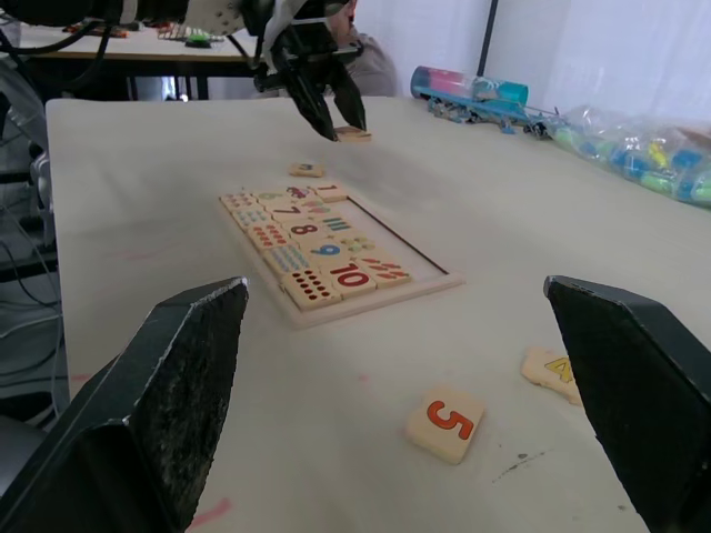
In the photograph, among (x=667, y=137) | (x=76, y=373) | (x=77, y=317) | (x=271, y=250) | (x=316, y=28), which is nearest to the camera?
(x=76, y=373)

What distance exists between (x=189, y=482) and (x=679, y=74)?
1069 millimetres

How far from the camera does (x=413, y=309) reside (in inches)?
10.76

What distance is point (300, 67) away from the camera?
38.9 centimetres

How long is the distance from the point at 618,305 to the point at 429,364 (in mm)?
163

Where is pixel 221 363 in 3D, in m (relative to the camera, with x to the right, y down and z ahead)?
(-0.025, 0.021, 0.085)

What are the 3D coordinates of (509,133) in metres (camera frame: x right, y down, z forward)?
(0.286, -0.224, 0.772)

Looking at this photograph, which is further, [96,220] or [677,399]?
[96,220]

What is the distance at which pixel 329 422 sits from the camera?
193 millimetres

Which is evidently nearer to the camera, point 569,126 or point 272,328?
point 272,328

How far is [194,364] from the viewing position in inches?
2.83

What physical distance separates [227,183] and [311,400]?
0.941ft

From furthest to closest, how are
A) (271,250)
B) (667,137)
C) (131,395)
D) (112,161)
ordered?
(667,137), (112,161), (271,250), (131,395)

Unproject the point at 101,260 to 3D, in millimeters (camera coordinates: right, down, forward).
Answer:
(-169, 2, 291)

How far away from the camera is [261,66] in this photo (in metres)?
0.415

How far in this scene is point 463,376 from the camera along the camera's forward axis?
0.742 ft

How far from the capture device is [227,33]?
1.353ft

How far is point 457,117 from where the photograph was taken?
0.831 m

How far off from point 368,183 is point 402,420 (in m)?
0.307

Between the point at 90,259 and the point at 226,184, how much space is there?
0.163m

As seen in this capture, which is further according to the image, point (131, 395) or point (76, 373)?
point (76, 373)

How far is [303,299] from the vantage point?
0.862ft

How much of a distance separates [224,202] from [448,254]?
198mm
